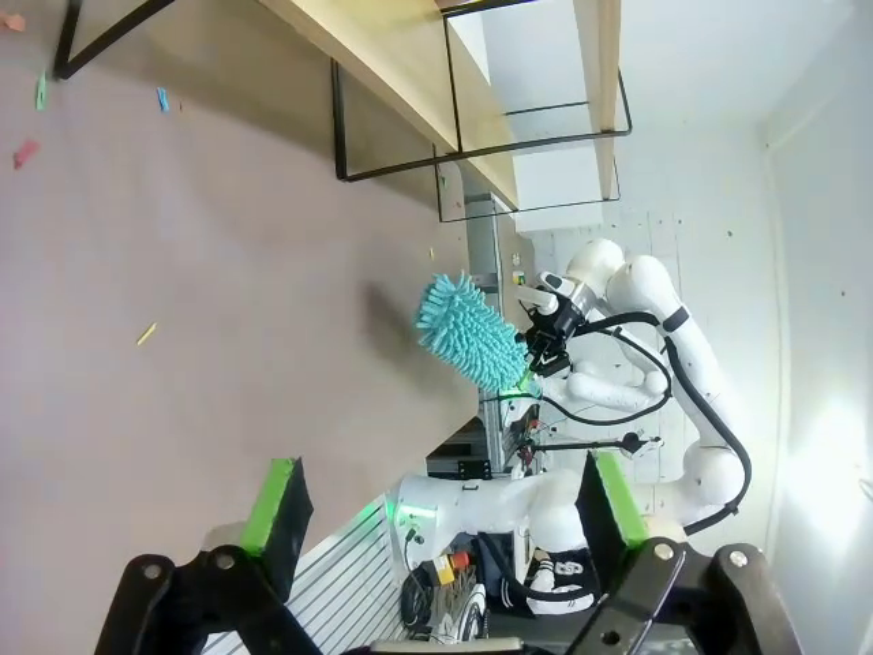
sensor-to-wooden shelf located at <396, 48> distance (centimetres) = 38.7
